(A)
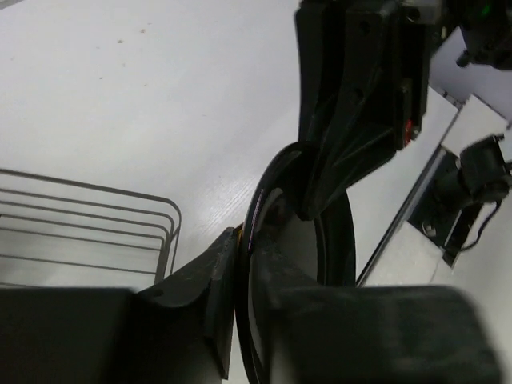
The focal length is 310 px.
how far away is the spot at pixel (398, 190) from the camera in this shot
About 21.6 inches.

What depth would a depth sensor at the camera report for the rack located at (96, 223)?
About 16.0 inches.

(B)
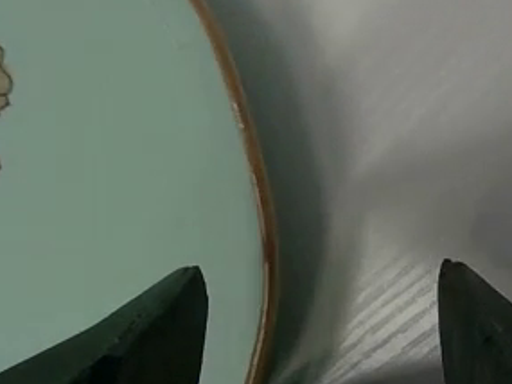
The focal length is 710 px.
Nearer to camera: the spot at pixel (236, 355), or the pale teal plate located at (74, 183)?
The spot at pixel (236, 355).

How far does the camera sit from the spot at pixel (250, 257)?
About 6.9 inches.

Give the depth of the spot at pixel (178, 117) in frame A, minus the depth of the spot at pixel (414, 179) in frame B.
13.3 inches.

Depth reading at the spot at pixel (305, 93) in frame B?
About 6.8 inches.

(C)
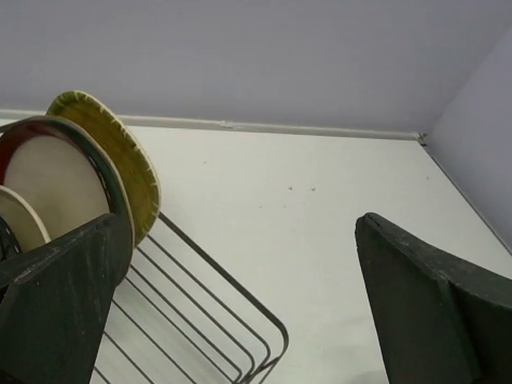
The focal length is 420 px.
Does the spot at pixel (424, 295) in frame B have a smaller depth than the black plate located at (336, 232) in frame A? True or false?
True.

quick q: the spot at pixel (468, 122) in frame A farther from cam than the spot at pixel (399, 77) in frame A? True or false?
True.

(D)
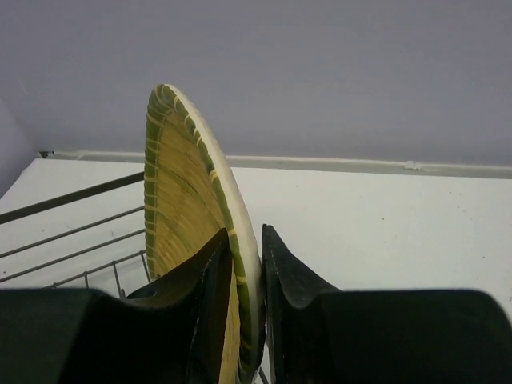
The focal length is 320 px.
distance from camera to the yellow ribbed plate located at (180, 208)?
About 8.6 inches.

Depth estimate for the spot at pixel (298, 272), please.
About 3.6 inches.

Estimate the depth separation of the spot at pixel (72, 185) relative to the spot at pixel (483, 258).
About 3.6 inches.

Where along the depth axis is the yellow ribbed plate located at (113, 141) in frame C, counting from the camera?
About 15.5 inches.

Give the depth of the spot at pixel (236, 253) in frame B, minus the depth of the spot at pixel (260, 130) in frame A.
-13.3 inches.

